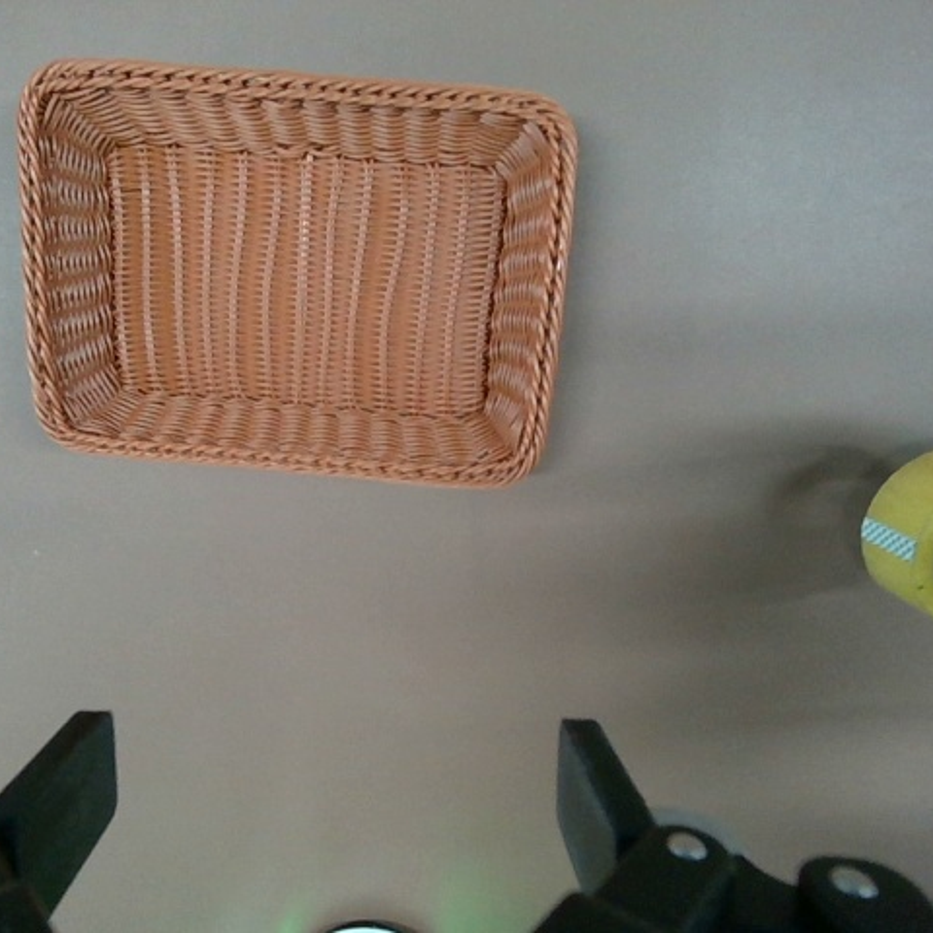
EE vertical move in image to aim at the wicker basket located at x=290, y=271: up
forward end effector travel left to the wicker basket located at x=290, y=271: 39 cm
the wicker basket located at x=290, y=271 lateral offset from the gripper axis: left 6 cm
